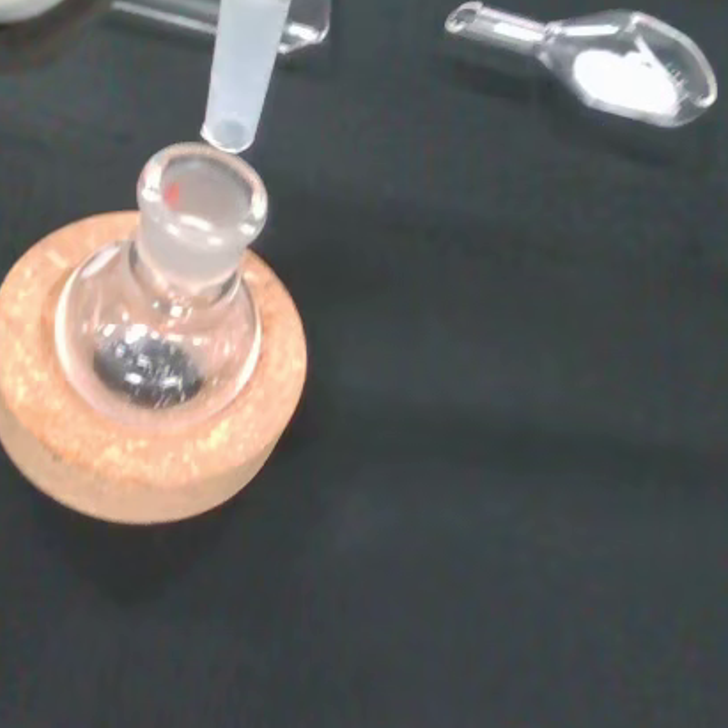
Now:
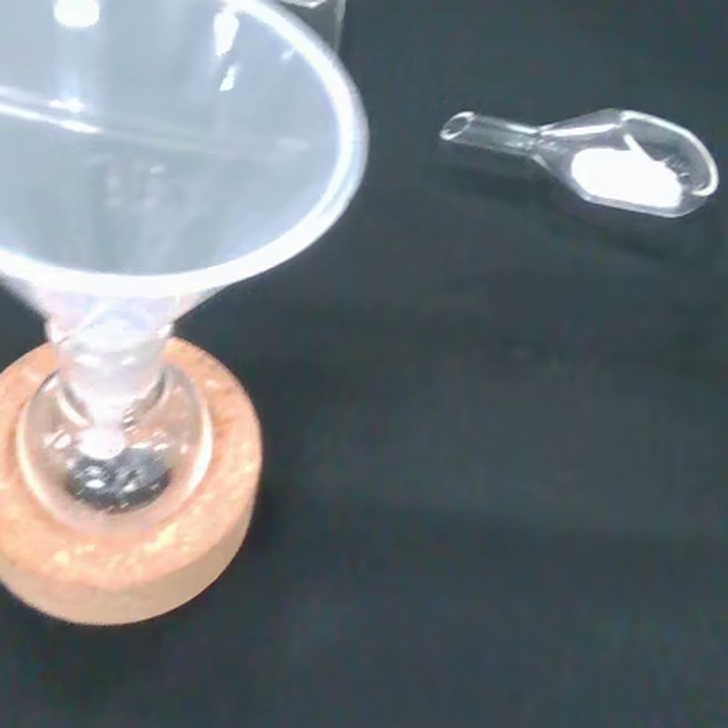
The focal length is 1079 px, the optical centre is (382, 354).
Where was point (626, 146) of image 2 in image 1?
[634, 50]
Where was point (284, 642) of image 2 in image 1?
[322, 542]
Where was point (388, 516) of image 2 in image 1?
[416, 417]
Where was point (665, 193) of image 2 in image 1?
[662, 101]
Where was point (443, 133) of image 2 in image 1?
[449, 24]
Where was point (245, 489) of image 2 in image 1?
[294, 387]
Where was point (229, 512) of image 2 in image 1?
[281, 411]
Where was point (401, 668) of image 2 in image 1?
[437, 569]
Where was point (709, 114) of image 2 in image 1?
[699, 23]
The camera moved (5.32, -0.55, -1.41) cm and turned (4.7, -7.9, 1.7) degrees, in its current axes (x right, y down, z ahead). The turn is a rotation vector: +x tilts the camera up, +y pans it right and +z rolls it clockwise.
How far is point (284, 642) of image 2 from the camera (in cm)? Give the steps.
Match in image 1: (322, 542)
Lens distortion: small
With the camera's turn undone = (322, 542) rotated by (-4.7, 7.9, -1.7) degrees = (478, 635)
Disparity in x = 478 − 284 = 194 px
Pixels from centre = 478 − 382 = 96 px
Depth = (focal length × move right − pixels from centre × move ahead) ÷ disparity = (1079 × 5.32 − 96 × (-1.41)) ÷ 194 = (5740.28 − (-135.36)) ÷ 194 = 5875.64 ÷ 194 = 30.3 cm
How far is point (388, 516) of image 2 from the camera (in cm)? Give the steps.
Match in image 1: (416, 417)
Lens distortion: small
With the camera's turn undone = (416, 417) rotated by (-4.7, 7.9, -1.7) degrees = (571, 505)
Disparity in x = 571 − 388 = 183 px
Pixels from centre = 571 − 382 = 189 px
Depth = (focal length × move right − pixels from centre × move ahead) ÷ disparity = (1079 × 5.32 − 189 × (-1.41)) ÷ 183 = (5740.28 − (-266.49)) ÷ 183 = 6006.77 ÷ 183 = 32.8 cm
